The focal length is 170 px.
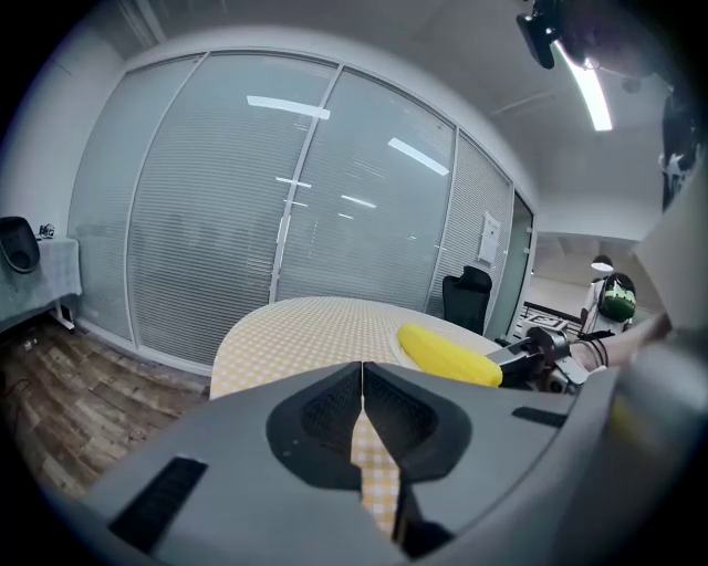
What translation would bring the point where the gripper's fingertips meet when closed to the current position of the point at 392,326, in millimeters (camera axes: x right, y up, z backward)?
(127, -107, -500)

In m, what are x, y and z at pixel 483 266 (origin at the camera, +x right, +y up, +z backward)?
(1.245, 0.168, -1.397)

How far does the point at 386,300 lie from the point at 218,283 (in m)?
1.040

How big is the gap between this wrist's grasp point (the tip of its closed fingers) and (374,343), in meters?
0.360

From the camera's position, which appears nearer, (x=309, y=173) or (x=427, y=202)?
(x=309, y=173)

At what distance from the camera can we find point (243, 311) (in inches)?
33.65

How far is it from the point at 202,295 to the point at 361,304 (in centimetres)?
90.1

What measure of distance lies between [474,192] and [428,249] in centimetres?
75.5

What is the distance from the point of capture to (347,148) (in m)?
0.842

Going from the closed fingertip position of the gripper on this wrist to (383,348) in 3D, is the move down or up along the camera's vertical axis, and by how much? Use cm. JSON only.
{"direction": "down", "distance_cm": 12.0}

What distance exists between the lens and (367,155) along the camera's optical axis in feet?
2.901

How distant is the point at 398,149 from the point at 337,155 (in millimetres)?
429

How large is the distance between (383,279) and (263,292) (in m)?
0.735

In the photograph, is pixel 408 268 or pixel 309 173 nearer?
pixel 309 173

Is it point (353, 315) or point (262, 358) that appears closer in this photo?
point (262, 358)

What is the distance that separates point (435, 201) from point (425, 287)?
64.9 centimetres

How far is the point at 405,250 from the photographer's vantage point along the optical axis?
109.1 cm

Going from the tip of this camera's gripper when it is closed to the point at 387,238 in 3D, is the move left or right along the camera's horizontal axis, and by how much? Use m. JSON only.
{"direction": "right", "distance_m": 0.194}

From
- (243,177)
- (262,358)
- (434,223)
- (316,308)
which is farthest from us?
(434,223)

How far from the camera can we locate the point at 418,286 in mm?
1189

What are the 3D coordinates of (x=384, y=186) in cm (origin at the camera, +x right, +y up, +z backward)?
(17.8, 61.8, -95.7)

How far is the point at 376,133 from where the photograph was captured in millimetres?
863

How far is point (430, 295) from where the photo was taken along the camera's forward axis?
48.51 inches

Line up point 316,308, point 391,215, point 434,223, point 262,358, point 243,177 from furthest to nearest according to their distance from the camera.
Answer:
1. point 434,223
2. point 391,215
3. point 243,177
4. point 316,308
5. point 262,358

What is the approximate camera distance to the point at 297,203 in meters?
0.837

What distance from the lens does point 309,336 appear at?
408 millimetres

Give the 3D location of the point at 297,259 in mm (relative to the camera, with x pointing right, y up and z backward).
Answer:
(-331, 140, -900)
